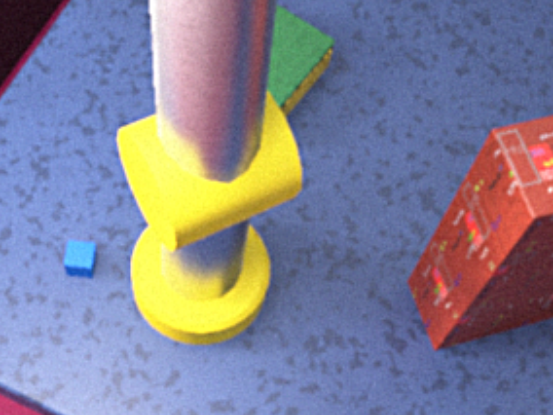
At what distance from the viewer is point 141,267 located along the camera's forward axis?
2.266 feet

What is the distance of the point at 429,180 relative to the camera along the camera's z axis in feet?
2.587

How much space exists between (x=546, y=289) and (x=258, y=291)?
196 mm

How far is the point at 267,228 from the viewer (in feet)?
2.474

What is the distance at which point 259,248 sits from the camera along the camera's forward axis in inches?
27.84

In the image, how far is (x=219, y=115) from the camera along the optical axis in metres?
0.481

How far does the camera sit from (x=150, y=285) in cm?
68.5

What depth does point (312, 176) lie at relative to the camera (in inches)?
30.68

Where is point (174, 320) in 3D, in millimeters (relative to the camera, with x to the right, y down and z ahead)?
(-71, 78, 676)

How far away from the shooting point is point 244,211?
1.824ft

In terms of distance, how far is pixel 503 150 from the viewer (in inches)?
21.58

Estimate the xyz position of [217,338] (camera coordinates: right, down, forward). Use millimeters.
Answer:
(-42, 92, 694)

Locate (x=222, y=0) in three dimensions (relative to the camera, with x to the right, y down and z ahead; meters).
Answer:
(-0.022, -0.085, 0.410)
